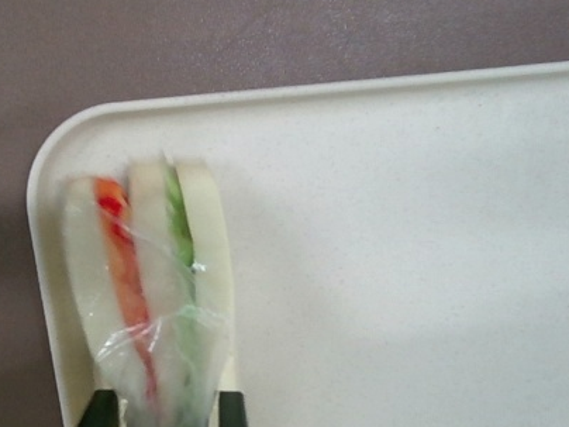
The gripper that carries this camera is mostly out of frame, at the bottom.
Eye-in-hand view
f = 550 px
Quick one: is the cream tray at (x=433, y=254) leftward of the tool tip? Answer: nope
fingertips to the cream tray at (x=433, y=254), forward component along the tool axis only? Round it. Answer: Looks like 5 centimetres.
How far off is the sandwich at (x=152, y=309) from the hand's fingertips? Round it. Answer: 4 centimetres in a straight line.
